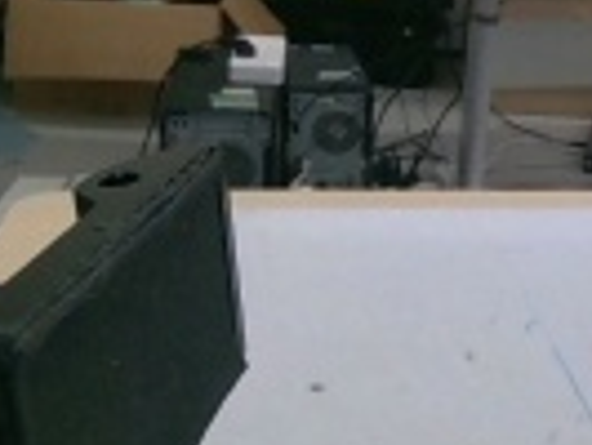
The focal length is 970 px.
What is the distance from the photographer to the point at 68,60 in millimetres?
2593

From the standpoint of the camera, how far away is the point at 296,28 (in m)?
2.984

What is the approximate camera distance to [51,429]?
0.232 feet

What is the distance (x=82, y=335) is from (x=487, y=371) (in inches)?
11.17

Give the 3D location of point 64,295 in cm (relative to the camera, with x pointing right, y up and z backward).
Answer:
(-1.5, -0.5, -7.3)

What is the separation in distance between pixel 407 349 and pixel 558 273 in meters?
0.091

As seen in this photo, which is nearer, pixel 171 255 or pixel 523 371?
pixel 171 255

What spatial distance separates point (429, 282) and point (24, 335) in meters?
0.346

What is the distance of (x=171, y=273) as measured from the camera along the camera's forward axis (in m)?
0.087

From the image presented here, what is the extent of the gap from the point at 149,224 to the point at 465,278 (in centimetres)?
33.6

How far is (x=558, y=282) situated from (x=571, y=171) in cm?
207.7

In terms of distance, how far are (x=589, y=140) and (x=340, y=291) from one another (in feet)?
7.351

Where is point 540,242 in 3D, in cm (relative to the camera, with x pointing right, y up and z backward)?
(11.2, -1.0, -43.8)

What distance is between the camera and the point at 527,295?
0.394 meters

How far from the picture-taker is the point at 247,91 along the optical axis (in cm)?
163.1

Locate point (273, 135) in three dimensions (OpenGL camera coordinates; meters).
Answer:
(-0.030, 0.144, -1.646)

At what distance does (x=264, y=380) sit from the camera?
1.130 feet

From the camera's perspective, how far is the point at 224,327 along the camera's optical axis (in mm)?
98

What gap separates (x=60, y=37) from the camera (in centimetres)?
257.6
